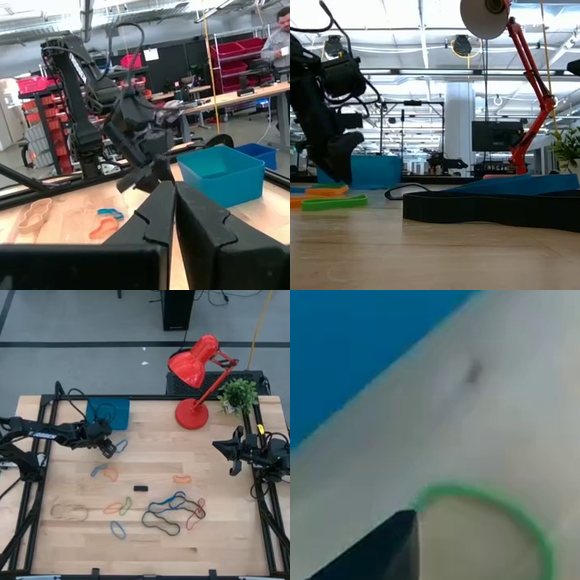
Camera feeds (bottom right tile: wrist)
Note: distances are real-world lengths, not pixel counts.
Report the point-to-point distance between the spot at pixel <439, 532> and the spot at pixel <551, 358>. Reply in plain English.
About 5.1 centimetres.
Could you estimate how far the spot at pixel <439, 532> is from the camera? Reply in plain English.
The depth is 12.4 centimetres.
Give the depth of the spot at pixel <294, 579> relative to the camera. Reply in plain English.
12.6 centimetres.
